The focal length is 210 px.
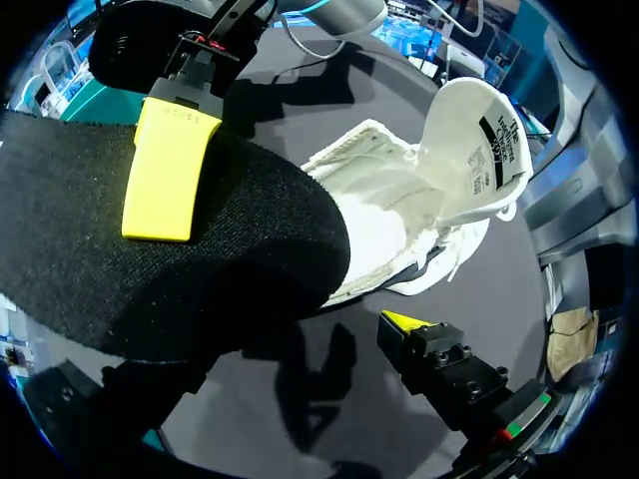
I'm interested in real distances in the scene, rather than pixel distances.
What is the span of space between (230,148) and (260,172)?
1.6 centimetres

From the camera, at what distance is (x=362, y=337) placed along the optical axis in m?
0.173

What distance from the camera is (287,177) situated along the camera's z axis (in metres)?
0.090

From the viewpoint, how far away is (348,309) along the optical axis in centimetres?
18.2

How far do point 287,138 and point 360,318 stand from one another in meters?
0.225

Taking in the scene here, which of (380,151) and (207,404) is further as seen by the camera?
(207,404)

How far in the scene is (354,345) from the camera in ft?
0.559

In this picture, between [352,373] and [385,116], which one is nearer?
[352,373]

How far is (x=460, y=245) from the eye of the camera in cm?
15.1

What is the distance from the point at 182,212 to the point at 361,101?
1.125ft

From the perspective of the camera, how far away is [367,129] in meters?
0.096

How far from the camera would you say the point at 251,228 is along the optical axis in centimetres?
6.9

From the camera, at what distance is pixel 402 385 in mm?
156

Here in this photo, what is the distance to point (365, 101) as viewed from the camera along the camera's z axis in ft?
0.943

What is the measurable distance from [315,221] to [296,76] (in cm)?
36.7

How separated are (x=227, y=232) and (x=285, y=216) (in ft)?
0.084

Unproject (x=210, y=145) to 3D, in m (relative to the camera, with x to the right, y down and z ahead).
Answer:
(-0.038, -0.035, 0.067)

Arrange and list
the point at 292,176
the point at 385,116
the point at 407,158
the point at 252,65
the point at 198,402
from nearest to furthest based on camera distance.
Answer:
the point at 292,176 → the point at 407,158 → the point at 198,402 → the point at 385,116 → the point at 252,65

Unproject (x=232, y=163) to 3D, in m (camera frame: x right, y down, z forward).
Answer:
(-0.030, -0.028, 0.072)

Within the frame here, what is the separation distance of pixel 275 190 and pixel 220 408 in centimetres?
20.7

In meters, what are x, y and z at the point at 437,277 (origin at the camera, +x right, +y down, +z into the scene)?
(0.112, 0.035, 0.164)

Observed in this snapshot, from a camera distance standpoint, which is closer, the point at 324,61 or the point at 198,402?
the point at 198,402

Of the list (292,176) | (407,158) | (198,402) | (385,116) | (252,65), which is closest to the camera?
(292,176)
